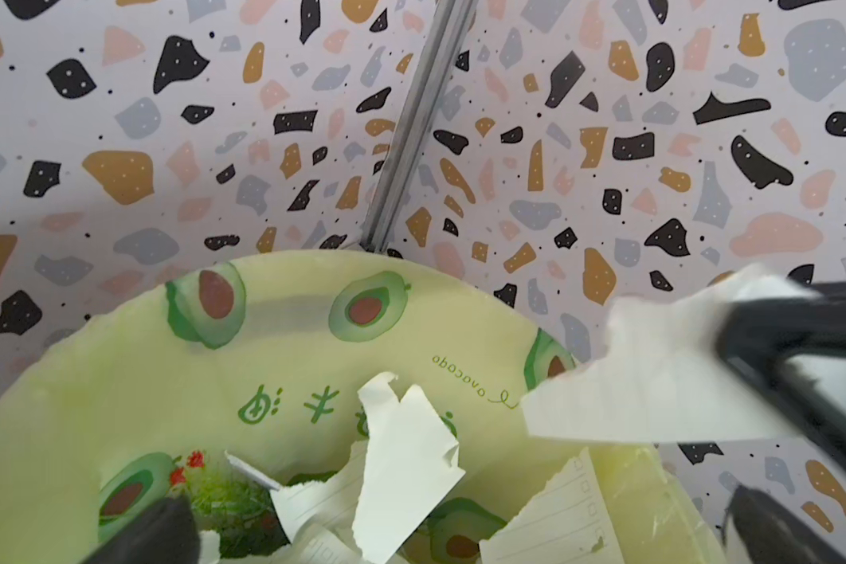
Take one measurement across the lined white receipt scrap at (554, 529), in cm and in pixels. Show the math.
True size ≈ 6.5 cm
Edge pixels: (481, 553), (607, 512)
Apparent size = √((607 − 481)² + (553 − 512)²) = 133 px
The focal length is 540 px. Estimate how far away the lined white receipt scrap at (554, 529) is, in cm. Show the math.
Depth = focal length × true size ÷ apparent size = 540 × 6.5 ÷ 133 = 26.4 cm
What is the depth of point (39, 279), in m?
0.41
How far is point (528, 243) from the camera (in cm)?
62.6
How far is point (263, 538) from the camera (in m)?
0.27
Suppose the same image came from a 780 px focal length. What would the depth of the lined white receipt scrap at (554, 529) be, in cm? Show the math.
Depth = focal length × true size ÷ apparent size = 780 × 6.5 ÷ 133 = 38.1 cm
